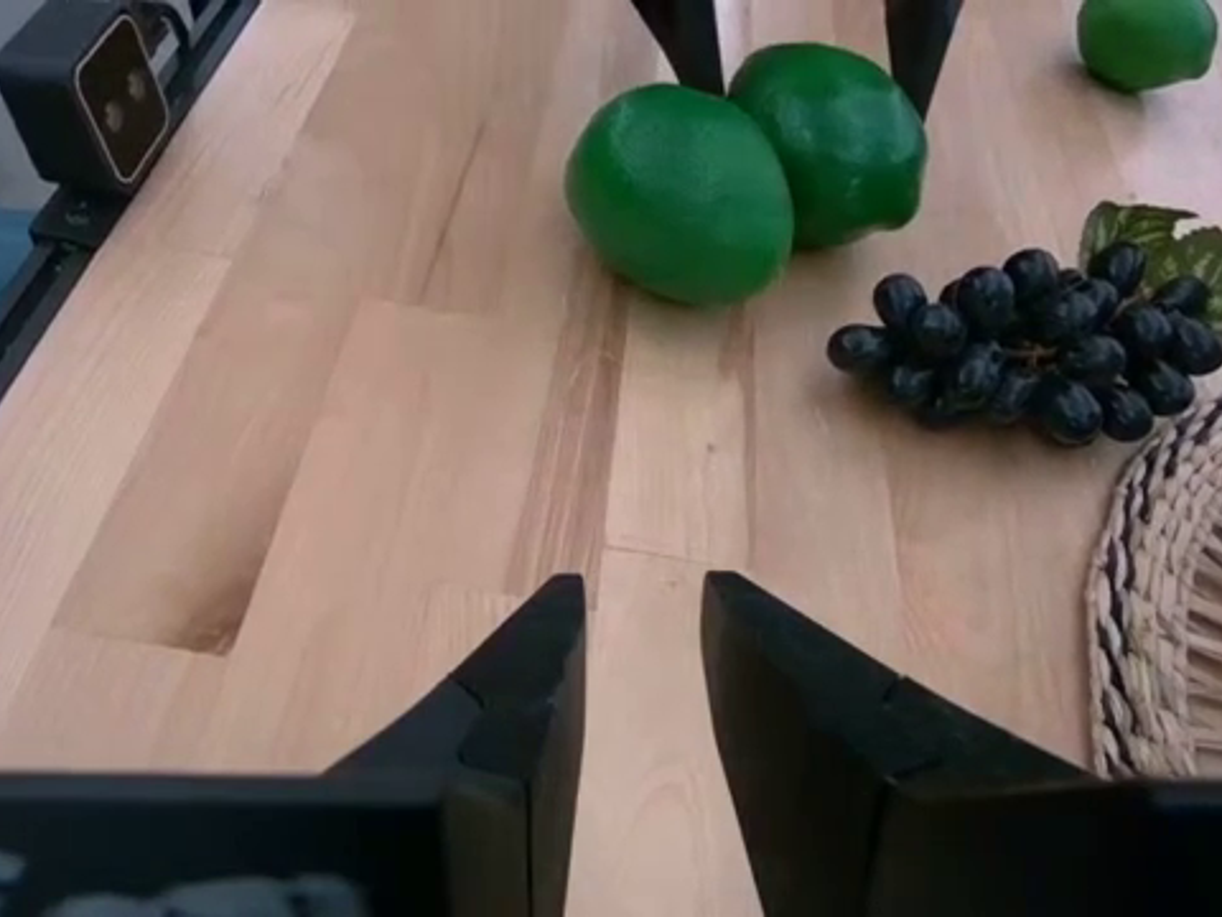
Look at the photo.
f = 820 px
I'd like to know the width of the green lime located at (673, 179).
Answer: Around 7.9 cm, I'd say.
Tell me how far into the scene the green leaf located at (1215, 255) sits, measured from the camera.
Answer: It's 29.1 cm away.
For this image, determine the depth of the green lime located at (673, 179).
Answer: 25.7 cm.
